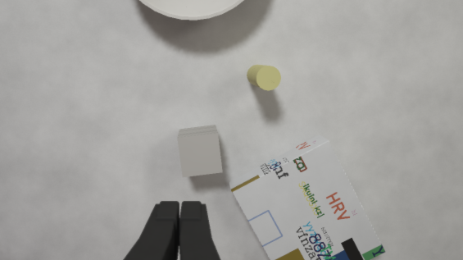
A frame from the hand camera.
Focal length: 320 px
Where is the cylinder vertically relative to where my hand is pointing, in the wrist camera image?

5.5 cm up in the wrist view.

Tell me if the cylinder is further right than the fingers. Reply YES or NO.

YES

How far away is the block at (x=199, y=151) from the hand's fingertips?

Something like 17.4 cm.

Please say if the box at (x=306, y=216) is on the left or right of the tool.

Right!

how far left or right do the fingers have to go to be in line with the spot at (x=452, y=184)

Best guess: 29.8 cm right.

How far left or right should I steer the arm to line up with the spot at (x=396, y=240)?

It comes to 23.7 cm right.

